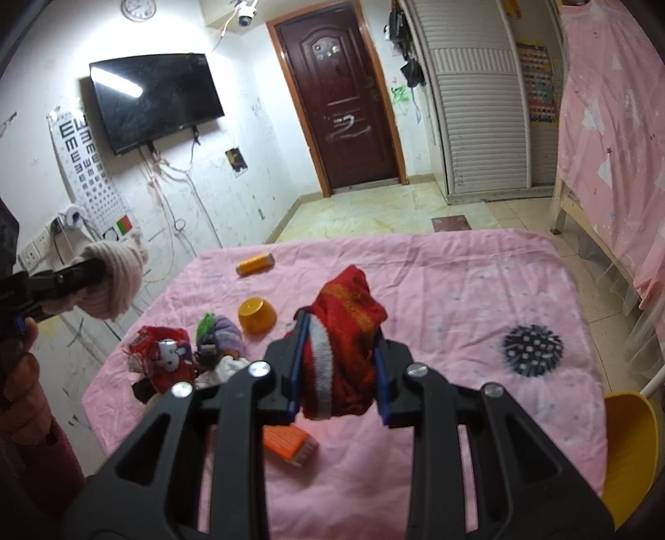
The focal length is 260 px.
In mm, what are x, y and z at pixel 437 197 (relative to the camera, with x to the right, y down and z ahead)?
(864, -553, 2045)

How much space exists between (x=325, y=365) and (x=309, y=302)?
17.8 centimetres

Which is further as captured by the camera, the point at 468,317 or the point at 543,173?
the point at 543,173

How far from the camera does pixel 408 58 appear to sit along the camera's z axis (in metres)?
1.37

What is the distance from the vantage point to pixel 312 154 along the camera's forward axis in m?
2.42

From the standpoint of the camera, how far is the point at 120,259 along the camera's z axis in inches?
5.61

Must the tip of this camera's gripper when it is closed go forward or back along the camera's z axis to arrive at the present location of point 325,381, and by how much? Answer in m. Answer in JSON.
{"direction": "back", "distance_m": 0.041}

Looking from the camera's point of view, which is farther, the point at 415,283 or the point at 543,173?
the point at 543,173

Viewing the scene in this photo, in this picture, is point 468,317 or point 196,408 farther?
point 468,317

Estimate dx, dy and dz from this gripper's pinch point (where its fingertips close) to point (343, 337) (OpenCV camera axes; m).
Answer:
(0.001, -0.008, -0.034)

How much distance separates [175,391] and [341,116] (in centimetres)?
262.4

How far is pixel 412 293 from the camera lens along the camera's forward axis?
0.763 feet

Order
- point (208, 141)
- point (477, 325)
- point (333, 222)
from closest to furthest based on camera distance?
point (477, 325) → point (208, 141) → point (333, 222)

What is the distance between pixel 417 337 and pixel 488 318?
6.3 centimetres

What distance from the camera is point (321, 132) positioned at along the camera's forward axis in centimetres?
234.0

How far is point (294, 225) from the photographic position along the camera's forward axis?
2343 mm

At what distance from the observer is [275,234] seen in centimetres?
220.0

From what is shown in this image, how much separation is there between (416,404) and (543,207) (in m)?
2.20

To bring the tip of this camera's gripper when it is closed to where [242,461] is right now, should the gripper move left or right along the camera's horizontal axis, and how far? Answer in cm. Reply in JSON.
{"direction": "left", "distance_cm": 2.3}

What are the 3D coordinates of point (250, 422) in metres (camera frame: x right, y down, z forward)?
(-0.023, 0.043, 0.056)

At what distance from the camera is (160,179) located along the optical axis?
3.480 feet

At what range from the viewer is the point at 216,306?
304mm

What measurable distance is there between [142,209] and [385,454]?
1324 mm

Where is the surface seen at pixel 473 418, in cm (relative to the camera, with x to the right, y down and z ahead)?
(4.3, 4.9, 6.1)

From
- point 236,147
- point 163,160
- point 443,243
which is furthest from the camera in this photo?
point 236,147

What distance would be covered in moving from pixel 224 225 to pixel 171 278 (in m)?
0.57

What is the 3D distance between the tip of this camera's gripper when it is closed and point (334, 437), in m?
0.08
